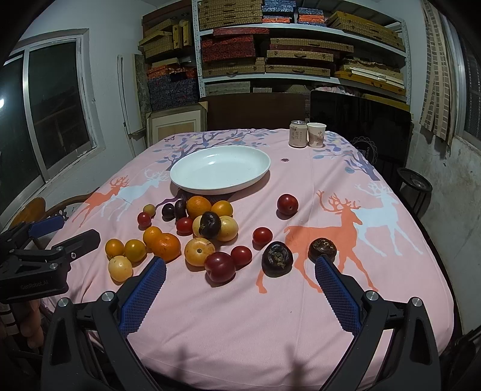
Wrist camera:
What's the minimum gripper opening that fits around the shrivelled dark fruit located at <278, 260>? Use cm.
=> approximately 4.3cm
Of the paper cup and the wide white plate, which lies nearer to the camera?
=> the wide white plate
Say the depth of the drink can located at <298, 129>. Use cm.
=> approximately 58.1cm
